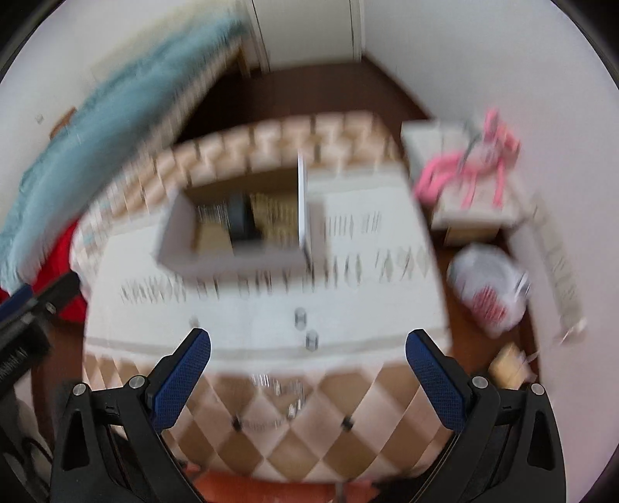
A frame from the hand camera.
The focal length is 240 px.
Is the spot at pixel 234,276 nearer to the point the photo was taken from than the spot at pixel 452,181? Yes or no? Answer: yes
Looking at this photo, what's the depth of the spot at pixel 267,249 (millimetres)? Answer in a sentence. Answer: The estimated depth of the spot at pixel 267,249 from the camera is 226 mm.
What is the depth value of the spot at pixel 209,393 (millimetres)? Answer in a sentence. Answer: By my estimate, the spot at pixel 209,393 is 231 mm from the camera.
